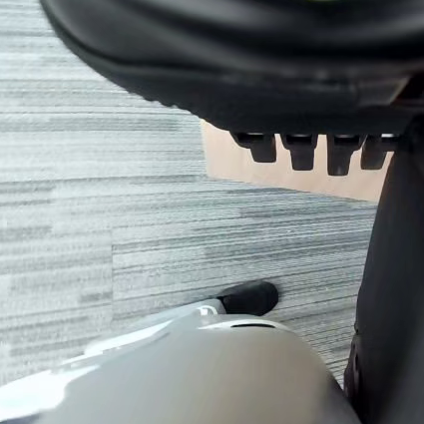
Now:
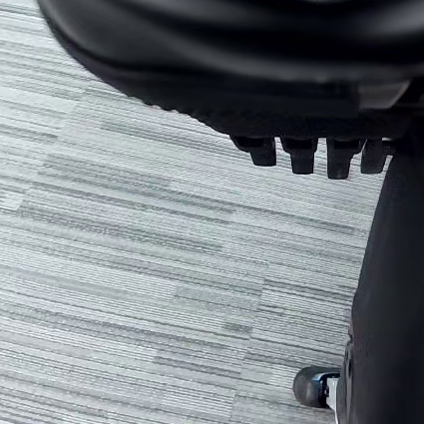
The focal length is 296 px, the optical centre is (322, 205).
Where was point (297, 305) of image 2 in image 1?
[155, 259]
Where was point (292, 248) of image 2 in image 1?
[134, 209]
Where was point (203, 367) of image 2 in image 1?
[69, 342]
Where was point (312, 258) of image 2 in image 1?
[159, 213]
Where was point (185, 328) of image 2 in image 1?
[36, 315]
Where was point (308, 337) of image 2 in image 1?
[174, 282]
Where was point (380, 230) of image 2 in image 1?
on the gripper
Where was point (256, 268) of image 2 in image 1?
[99, 237]
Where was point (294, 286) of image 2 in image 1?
[147, 243]
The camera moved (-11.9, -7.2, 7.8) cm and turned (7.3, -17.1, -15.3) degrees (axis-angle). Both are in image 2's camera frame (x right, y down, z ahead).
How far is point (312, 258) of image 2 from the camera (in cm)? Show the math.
In image 1: (159, 213)
Lens distortion: small
Corrected for the turn = (159, 213) rotated by (-7.3, 17.1, 15.3) degrees = (258, 220)
Disparity in x = 258 − 312 = -54 px
Pixels from centre = 258 − 322 = -64 px
Depth = (focal length × move right − pixels from centre × move ahead) / disparity = (296 × (-11.9) − (-64) × 7.8) / (-54) = (-3522.4 − (-499.2)) / (-54) = -3023.2 / (-54) = 56.0 cm
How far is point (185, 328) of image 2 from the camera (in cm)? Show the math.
In image 1: (36, 315)
Lens distortion: small
Corrected for the turn = (36, 315) rotated by (-7.3, 17.1, 15.3) degrees = (146, 275)
Disparity in y = 275 − 328 = -53 px
Pixels from centre = 275 − 205 = 70 px
Depth = (focal length × move down − pixels from centre × move ahead) / disparity = (296 × (-7.2) − 70 × 7.8) / (-53) = (-2131.2 − 546) / (-53) = -2677.2 / (-53) = 50.5 cm
